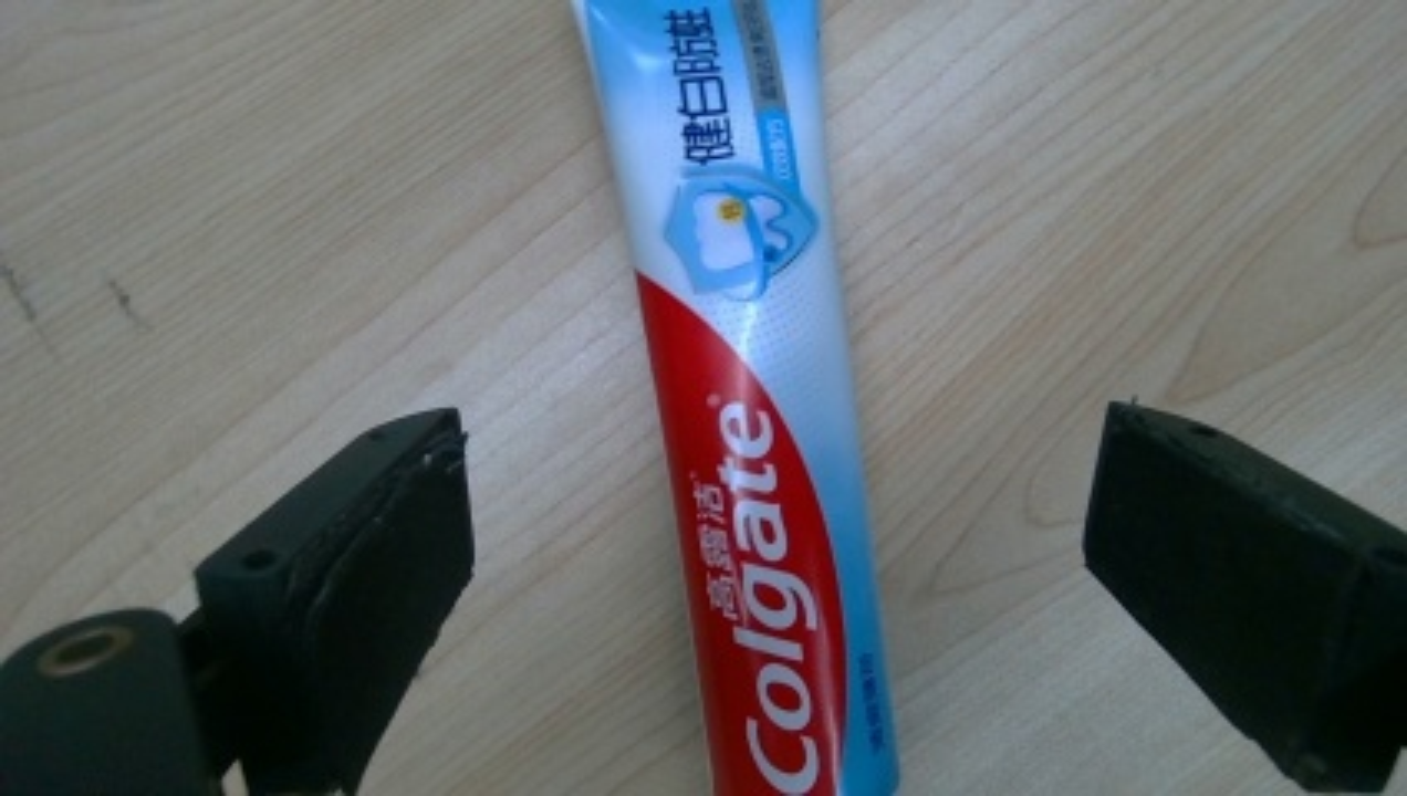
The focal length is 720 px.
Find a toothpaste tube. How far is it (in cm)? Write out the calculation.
Location: (705, 64)
Edges: (661, 405), (849, 385)
Apparent span = √((849 - 661)² + (405 - 385)²) = 189 px
Physical span ≈ 3.9 cm
Depth = focal length × physical span / apparent span = 720 × 3.9 / 189 = 14.9 cm
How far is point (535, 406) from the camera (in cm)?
17.0
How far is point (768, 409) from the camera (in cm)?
13.8
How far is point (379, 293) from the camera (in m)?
0.172
